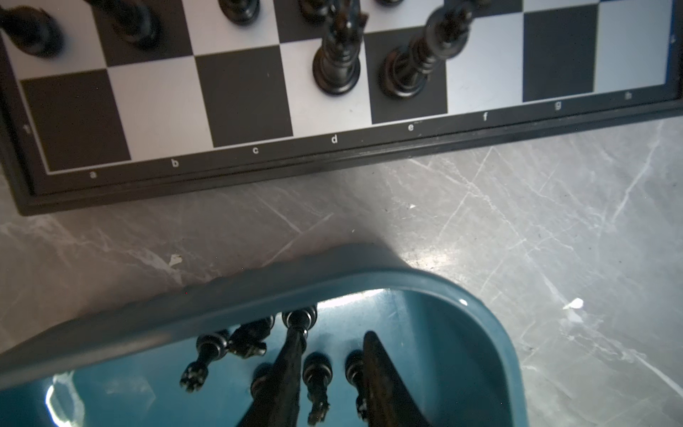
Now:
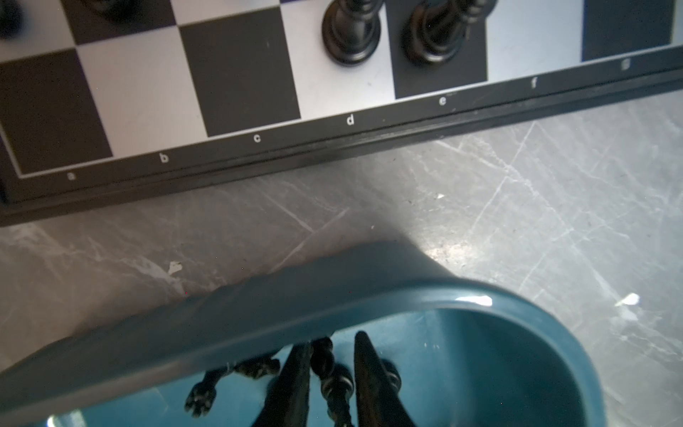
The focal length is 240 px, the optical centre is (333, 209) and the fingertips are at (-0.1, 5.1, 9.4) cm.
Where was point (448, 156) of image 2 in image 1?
[419, 172]
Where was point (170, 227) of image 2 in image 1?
[173, 223]
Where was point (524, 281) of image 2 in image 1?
[485, 284]
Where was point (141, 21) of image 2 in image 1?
[164, 51]
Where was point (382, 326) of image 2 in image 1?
[359, 319]
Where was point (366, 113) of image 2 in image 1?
[348, 134]
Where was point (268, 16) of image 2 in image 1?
[269, 53]
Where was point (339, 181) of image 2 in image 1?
[325, 189]
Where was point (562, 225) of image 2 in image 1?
[516, 236]
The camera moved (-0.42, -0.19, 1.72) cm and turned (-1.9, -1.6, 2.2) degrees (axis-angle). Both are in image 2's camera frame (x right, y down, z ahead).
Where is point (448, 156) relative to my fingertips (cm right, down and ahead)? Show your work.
Match in image 1: (419, 172)
Lens distortion: small
With the camera's turn undone = (419, 172) rotated by (1.9, 1.6, -2.2) degrees = (426, 160)
Disparity in x = 426 - 448 = -22 px
Pixels from centre = 426 - 333 = 93 px
Depth = (focal length * move right - pixels from centre * move ahead) / disparity = (240 * (-0.42) - 93 * 1.72) / (-22) = (-100.8 - 159.96) / (-22) = -260.76 / (-22) = 11.9 cm
Right of the camera ≈ 5.8 cm
Down from the camera ≈ -2.5 cm
From the fingertips = (right, down, depth) - fingertips = (5.8, -2.5, 11.9) - (-0.1, 5.1, 9.4) = (5.9, -7.6, 2.5) cm
Between the fingers? no
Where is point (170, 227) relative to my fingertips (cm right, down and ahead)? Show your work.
Match in image 1: (173, 223)
Lens distortion: small
With the camera's turn undone = (173, 223) rotated by (1.9, 1.6, -2.2) degrees = (183, 221)
Disparity in x = 183 - 170 = 13 px
Pixels from centre = 183 - 333 = -150 px
Depth = (focal length * move right - pixels from centre * move ahead) / disparity = (240 * (-0.42) - (-150) * 1.72) / 13 = (-100.8 - (-258)) / 13 = 157.2 / 13 = 12.1 cm
Right of the camera = (x - centre x) * depth / focal length = (170 - 333) * 12.1 / 240 = -8.2 cm
Down from the camera = (y - centre y) * depth / focal length = (227 - 209) * 12.1 / 240 = 0.9 cm
From the fingertips = (right, down, depth) - fingertips = (-8.2, 0.9, 12.1) - (-0.1, 5.1, 9.4) = (-8.1, -4.2, 2.7) cm
Between the fingers? no
